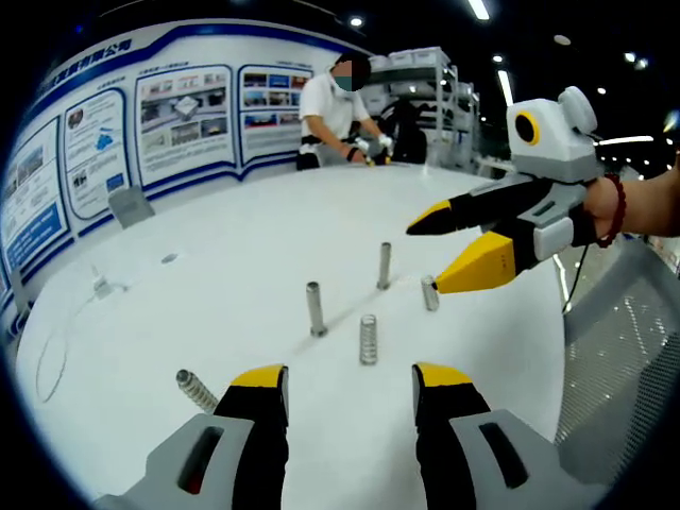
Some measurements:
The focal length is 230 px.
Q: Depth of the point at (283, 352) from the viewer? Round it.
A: Roughly 0.19 meters
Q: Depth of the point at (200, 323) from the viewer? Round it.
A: Roughly 0.22 meters
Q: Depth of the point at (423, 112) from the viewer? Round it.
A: Roughly 1.76 meters
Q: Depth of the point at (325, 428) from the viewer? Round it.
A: Roughly 0.13 meters
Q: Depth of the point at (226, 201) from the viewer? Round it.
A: Roughly 0.71 meters
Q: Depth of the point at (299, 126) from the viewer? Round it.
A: Roughly 2.26 meters
